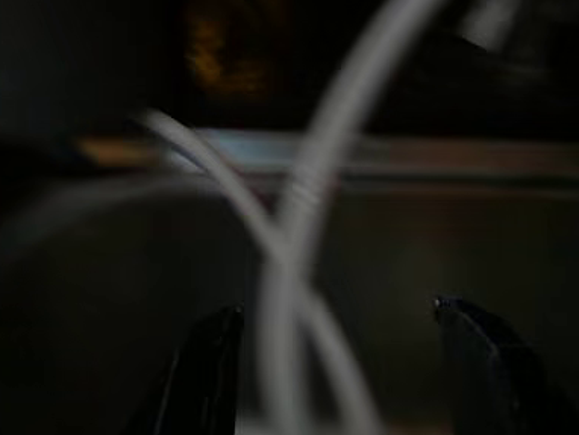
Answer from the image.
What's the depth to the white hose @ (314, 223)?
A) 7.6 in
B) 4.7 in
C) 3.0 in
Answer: A) 7.6 in
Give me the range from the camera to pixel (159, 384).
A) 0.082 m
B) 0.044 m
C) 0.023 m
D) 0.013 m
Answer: A) 0.082 m
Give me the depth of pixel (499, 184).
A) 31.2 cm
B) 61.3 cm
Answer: A) 31.2 cm
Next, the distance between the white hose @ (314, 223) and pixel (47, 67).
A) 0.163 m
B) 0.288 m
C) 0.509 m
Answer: A) 0.163 m
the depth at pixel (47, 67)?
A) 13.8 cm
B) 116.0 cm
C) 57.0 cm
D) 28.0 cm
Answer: D) 28.0 cm
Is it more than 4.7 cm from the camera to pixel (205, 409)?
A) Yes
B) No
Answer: A) Yes
